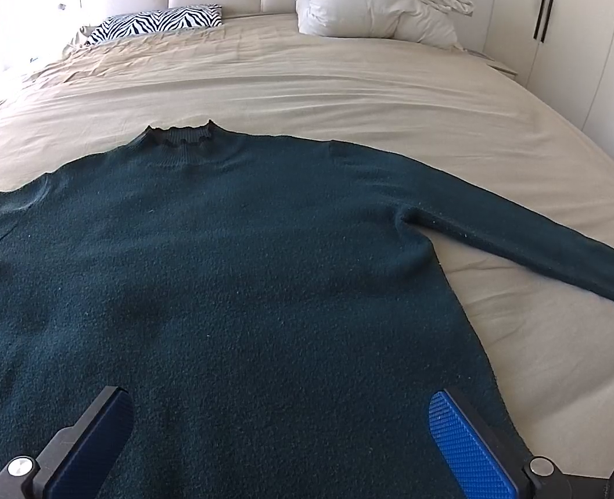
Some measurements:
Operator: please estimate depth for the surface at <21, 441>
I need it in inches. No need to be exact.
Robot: 6 in
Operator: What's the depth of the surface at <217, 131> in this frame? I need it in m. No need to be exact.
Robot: 0.51 m
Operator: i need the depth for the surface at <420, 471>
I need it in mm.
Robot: 190 mm
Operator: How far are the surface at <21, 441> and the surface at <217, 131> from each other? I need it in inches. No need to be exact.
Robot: 18 in
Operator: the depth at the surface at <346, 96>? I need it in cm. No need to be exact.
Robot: 73 cm
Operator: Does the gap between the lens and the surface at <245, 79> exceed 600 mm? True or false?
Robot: True
